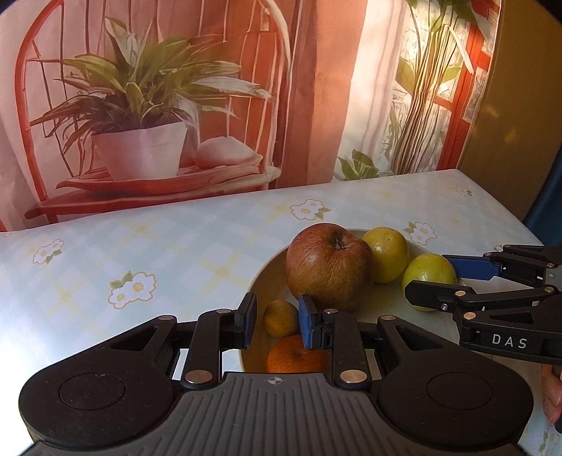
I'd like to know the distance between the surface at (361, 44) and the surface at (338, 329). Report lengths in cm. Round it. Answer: 41 centimetres
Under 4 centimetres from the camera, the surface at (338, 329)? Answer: no
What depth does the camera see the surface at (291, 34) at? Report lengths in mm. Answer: 273 millimetres
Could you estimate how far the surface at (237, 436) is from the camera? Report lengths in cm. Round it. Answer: 4 centimetres
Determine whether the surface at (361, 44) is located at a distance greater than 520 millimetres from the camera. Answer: no
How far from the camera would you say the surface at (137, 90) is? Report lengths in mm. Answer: 265 millimetres
